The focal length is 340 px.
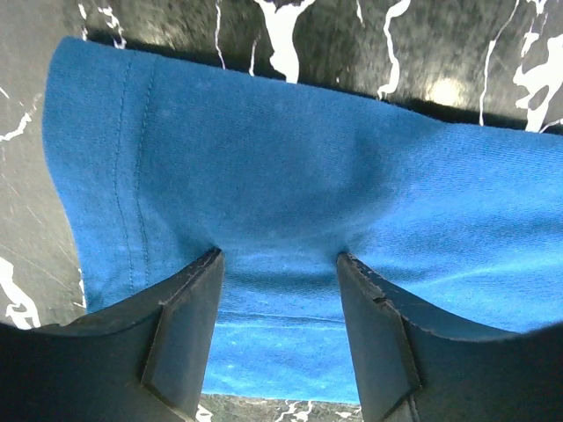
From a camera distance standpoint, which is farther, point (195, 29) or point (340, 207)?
point (340, 207)

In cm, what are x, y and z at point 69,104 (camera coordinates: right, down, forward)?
(-6.9, -3.6, 11.0)

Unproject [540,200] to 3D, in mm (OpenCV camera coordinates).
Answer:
(104, -5, 136)

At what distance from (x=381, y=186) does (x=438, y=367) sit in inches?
3.19

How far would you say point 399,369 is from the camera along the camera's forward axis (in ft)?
0.240

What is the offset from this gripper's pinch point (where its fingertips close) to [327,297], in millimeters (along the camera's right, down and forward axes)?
(23, 20, 12)

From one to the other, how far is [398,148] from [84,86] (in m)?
0.107

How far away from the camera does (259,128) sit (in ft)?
0.389

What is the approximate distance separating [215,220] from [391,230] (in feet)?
0.237

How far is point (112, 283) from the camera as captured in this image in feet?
0.491

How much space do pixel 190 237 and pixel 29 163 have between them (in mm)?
63

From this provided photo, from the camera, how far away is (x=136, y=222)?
134mm

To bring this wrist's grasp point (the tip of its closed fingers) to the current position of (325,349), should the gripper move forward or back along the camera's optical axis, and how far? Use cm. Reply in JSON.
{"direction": "forward", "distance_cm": 3.7}

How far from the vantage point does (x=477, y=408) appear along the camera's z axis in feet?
0.167

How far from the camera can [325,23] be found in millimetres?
107

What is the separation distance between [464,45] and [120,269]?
0.514ft

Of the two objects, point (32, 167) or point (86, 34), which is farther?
point (32, 167)

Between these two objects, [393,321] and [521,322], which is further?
[521,322]

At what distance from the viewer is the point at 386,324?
0.082m

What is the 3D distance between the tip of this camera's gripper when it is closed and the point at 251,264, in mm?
12

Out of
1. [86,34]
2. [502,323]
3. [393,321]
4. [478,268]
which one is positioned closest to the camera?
[393,321]

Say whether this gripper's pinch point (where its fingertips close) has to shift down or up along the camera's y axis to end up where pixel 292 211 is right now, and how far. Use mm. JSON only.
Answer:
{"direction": "up", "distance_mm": 20}

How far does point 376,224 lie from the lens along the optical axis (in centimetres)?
14.1

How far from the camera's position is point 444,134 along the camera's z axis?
4.80 inches

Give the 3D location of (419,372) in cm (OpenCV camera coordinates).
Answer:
(2.6, 3.0, 6.4)

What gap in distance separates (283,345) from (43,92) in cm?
15.3

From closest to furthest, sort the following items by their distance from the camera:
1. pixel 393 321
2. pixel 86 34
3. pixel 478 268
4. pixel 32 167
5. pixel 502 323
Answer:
pixel 393 321 → pixel 86 34 → pixel 32 167 → pixel 478 268 → pixel 502 323
